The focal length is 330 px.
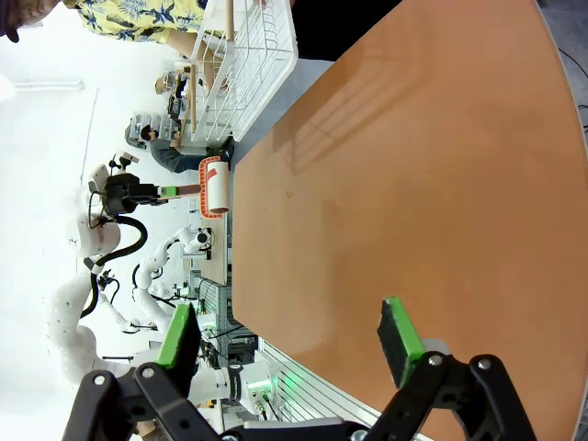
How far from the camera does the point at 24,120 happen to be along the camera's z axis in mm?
2899

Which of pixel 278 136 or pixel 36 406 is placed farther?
pixel 36 406

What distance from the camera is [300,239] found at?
763 millimetres

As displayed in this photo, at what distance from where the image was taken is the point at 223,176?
71.5 centimetres

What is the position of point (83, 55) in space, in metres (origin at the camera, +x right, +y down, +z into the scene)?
(-2.390, -1.938, 2.862)

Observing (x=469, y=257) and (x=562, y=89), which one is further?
(x=469, y=257)

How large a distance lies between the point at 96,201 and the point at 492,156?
823 mm

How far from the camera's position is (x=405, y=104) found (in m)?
0.436

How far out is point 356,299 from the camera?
53.1cm

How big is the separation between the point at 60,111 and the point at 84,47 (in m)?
0.846

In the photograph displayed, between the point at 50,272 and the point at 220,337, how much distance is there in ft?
7.854

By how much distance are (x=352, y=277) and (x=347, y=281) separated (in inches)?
0.59

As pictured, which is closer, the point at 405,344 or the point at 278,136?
the point at 405,344

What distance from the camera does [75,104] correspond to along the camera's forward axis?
3.193m

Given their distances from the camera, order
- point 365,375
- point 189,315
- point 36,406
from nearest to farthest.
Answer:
point 189,315, point 365,375, point 36,406

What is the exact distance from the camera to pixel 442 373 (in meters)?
0.090

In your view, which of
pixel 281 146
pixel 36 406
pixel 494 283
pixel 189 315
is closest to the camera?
pixel 189 315

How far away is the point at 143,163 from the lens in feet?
11.449

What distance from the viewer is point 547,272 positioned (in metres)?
0.235

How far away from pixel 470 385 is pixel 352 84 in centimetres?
59.1

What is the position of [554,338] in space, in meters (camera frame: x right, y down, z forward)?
(0.229, 0.098, 0.217)

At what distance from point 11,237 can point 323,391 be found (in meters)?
3.870

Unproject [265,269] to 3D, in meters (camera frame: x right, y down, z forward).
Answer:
(-0.091, 0.131, 1.013)
